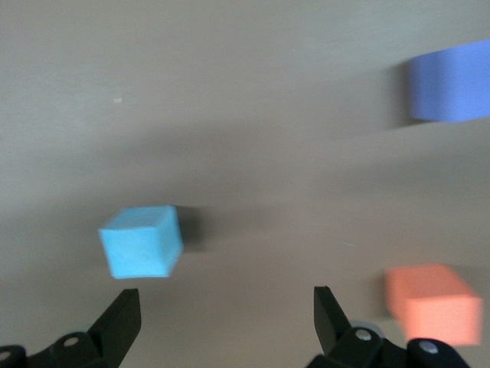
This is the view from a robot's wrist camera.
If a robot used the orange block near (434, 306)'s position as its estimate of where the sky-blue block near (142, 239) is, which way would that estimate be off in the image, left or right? Right
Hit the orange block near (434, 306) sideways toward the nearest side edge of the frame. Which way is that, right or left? Right
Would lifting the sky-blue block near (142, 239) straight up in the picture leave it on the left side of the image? Yes
